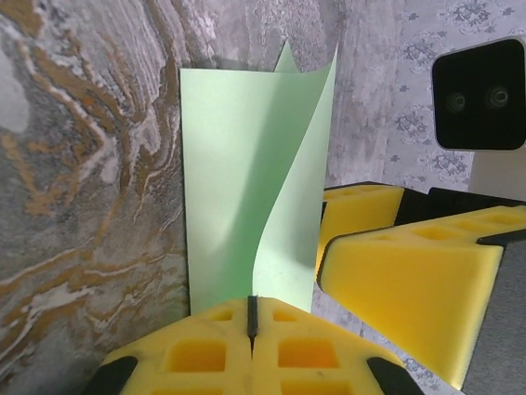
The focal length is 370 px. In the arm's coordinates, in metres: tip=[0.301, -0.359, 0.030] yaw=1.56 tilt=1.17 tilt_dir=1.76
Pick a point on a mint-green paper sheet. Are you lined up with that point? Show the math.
Mint-green paper sheet: at (256, 126)
Spot straight below the gripper: (210, 309)
Offset right in the image ~ 0.023 m
Offset up in the image ~ 0.046 m
Image right, in the arm's axes = (cos(yaw), sin(yaw)) = (cos(1.56), sin(1.56)) = (0.011, 1.000)
Image up, in the arm's axes = (-sin(yaw), cos(yaw)) = (-1.000, 0.011)
Move = offset right * image right + offset up * image up = 0.023 * (0.011, 1.000) + 0.046 * (-1.000, 0.011) = (-0.046, 0.024) m
Target = tip + move = (0.301, -0.359) + (-0.046, 0.024) = (0.255, -0.335) m
Distance to move = sqrt((-0.046)**2 + 0.024**2) = 0.052 m
Lined up (within 0.02 m)? 0.052 >= 0.02, so no
